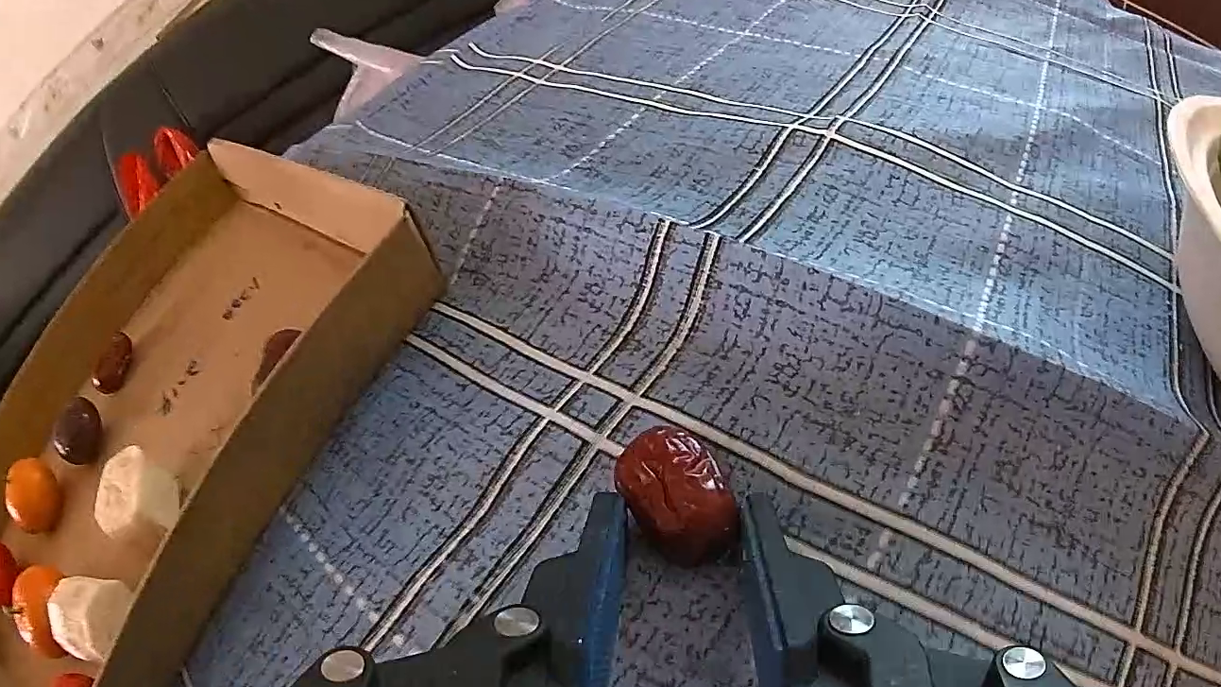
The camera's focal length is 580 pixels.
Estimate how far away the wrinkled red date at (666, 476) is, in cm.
12.7
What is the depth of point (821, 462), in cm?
13.2
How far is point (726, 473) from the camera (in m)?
0.134
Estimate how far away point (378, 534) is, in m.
0.136
